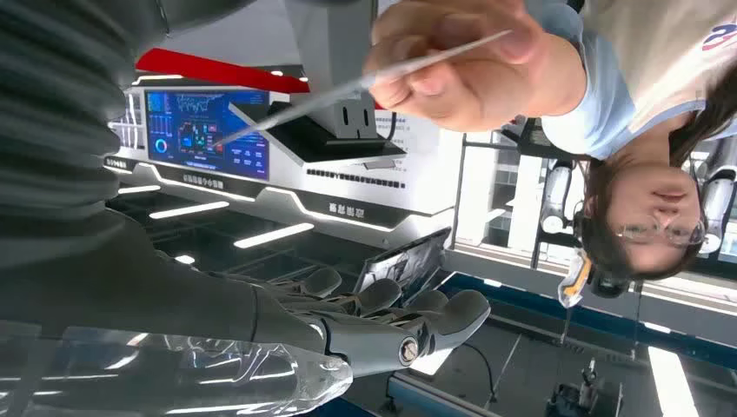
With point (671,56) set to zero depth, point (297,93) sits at 47.6 centimeters.
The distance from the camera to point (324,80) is 101.9 centimeters.
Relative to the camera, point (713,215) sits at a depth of 151.0 centimeters.
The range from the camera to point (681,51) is 57.9 centimeters.
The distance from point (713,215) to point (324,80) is 164.5 centimeters.
